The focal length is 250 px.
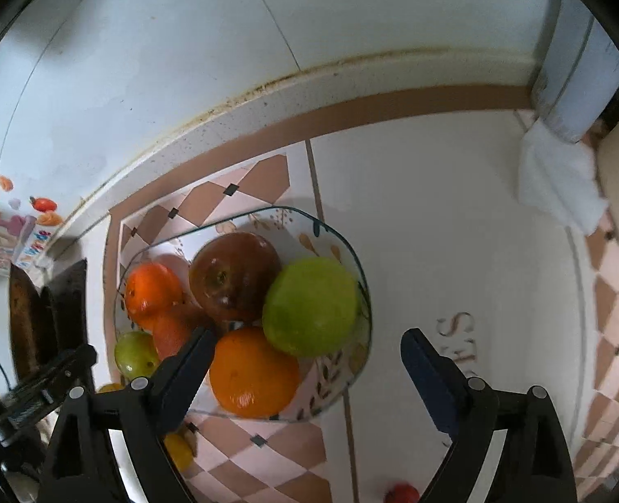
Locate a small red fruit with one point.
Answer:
(401, 499)

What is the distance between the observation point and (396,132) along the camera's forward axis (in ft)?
0.652

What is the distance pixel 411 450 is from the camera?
14.1 cm

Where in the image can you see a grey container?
[574,65]

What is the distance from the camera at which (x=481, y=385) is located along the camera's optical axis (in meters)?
0.062

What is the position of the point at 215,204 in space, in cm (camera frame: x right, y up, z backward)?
(-9.5, 4.8, -24.0)

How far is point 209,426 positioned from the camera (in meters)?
0.193

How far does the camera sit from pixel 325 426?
0.542ft

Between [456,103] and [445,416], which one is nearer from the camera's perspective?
[445,416]

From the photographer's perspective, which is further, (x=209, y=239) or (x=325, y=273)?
(x=209, y=239)

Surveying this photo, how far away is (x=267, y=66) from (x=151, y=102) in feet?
0.385

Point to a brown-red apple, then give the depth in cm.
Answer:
[235,282], 14.3 cm

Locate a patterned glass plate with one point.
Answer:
[349,376]

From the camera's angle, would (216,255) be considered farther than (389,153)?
No

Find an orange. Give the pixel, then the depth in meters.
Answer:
(253, 374), 0.132 meters

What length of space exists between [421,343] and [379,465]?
0.480 feet

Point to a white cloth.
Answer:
[558, 184]

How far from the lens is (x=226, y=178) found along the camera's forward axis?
243mm

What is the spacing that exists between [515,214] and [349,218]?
0.144 m

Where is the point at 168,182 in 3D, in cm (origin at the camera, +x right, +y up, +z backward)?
(-17.5, 8.7, -27.1)

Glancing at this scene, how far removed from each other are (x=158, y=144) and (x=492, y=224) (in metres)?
0.340

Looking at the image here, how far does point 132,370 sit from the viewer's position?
0.169 m

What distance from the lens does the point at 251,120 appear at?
0.227 m
